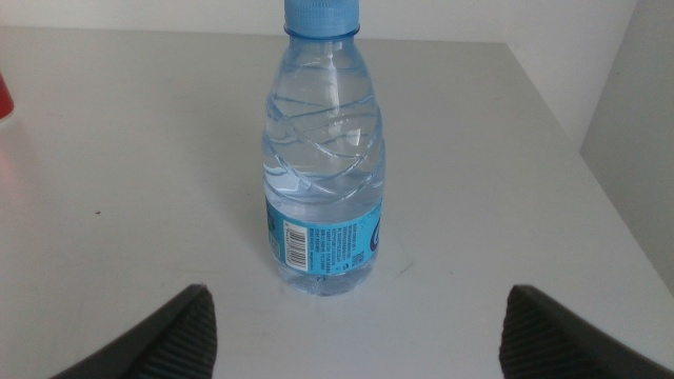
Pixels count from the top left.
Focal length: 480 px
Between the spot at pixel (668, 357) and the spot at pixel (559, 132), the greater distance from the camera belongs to the spot at pixel (559, 132).
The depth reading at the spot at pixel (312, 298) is 28.6cm.
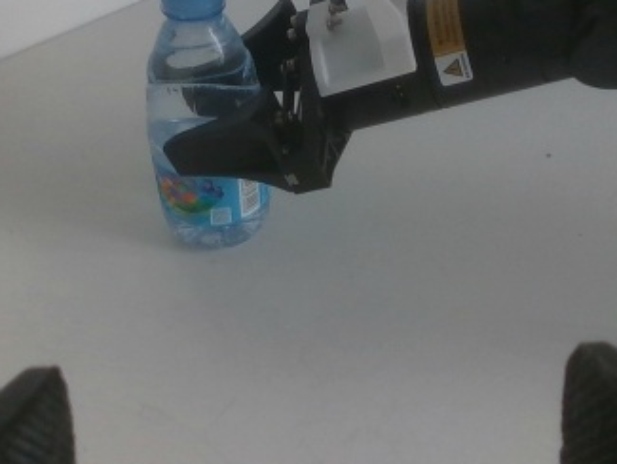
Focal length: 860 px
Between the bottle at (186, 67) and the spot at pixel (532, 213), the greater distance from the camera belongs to the spot at pixel (532, 213).
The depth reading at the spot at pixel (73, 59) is 67.0cm.
